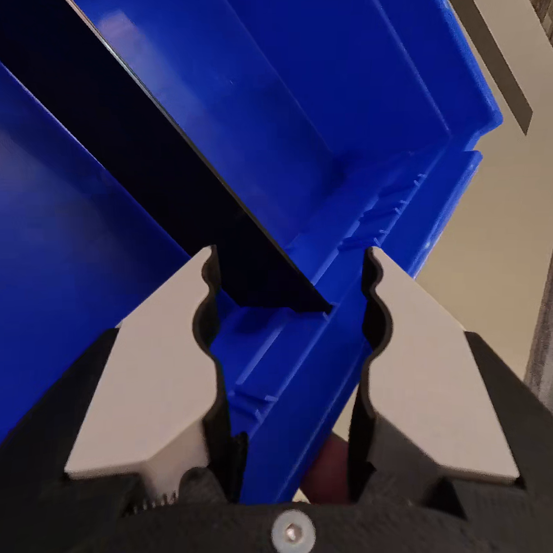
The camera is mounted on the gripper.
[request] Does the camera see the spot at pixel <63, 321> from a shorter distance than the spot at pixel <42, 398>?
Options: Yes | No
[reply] No
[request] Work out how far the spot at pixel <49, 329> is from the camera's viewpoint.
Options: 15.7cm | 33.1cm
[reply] 15.7cm
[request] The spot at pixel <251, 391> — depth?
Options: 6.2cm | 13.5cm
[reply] 13.5cm
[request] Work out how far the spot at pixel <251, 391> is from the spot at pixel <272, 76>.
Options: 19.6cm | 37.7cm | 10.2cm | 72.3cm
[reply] 19.6cm
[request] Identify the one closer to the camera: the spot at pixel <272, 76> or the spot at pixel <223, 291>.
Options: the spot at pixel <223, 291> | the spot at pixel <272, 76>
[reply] the spot at pixel <223, 291>
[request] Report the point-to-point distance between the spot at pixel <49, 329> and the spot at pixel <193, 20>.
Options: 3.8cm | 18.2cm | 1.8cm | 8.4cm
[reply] 18.2cm
